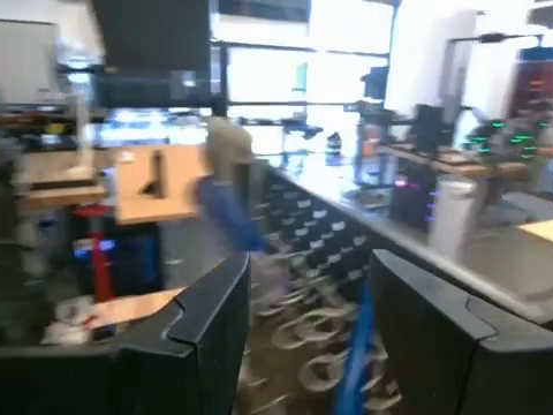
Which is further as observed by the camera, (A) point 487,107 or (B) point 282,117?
(B) point 282,117

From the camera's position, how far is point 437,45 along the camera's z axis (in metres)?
4.03

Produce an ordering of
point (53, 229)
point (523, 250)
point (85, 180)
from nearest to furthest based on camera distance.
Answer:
point (85, 180), point (53, 229), point (523, 250)

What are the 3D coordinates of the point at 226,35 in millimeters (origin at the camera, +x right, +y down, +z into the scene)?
(-595, -2056, 4472)

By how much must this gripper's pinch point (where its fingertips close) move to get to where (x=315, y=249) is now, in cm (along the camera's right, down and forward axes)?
(1.7, 1.5, 18.4)

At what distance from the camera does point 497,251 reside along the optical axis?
3.10 m

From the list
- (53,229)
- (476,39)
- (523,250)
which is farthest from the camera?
(476,39)

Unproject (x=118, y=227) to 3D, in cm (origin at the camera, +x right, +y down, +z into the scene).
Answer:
(-86.1, 11.0, 206.2)

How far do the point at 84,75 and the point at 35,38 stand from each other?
29.84 inches

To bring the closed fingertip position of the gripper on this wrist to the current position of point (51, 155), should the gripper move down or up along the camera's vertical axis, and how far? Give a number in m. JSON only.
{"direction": "up", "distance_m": 0.351}

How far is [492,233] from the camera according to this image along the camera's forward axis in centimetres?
343.9

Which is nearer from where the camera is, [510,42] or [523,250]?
[523,250]

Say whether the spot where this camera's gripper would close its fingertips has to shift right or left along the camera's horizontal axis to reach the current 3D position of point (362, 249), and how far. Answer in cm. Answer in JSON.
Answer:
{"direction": "right", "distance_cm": 4.4}

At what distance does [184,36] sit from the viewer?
4.42 meters

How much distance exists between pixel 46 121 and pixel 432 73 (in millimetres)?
3735

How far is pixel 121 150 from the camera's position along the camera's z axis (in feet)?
9.22

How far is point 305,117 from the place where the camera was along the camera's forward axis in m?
4.79

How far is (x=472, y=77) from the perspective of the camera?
3.86 meters

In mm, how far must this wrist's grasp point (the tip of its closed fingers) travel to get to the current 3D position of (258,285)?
152

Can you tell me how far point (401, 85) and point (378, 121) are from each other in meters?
0.55

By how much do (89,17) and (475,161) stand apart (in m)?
4.17

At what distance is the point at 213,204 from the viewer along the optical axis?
0.23 metres

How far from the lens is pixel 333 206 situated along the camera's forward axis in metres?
0.28

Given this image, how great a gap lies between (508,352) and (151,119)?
4207mm

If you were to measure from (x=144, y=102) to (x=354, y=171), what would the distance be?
2.47 m

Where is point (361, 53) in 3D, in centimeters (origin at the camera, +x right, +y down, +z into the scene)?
(107.8, -195.3, 471.7)

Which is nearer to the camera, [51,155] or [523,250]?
[51,155]
